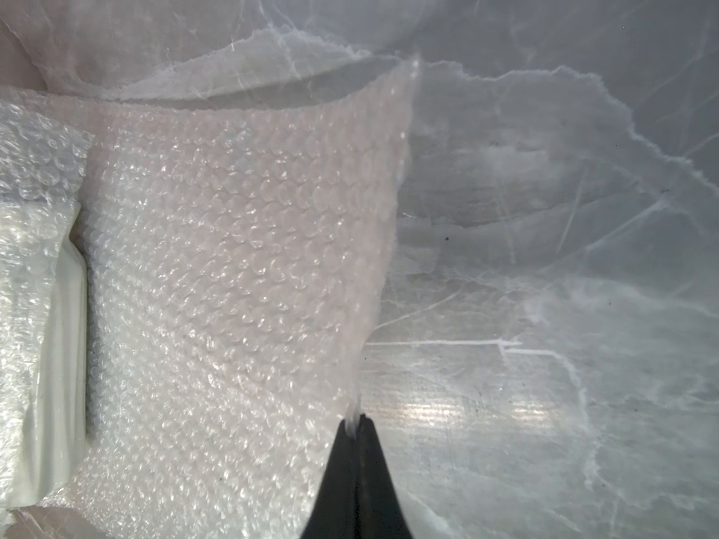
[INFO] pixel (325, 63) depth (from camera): 142 mm
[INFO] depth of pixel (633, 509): 133 mm
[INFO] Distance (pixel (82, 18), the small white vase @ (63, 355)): 200 mm
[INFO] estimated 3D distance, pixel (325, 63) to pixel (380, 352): 135 mm
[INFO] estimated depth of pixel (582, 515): 140 mm
